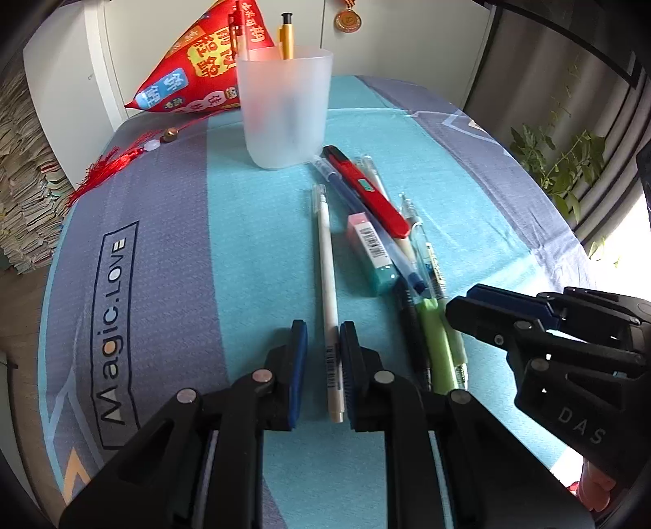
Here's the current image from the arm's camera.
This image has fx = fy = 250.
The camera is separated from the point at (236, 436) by 5cm.
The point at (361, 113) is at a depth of 26cm.
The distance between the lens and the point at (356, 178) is 18cm.
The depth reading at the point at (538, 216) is 20cm.
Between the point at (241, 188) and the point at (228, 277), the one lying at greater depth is the point at (241, 188).
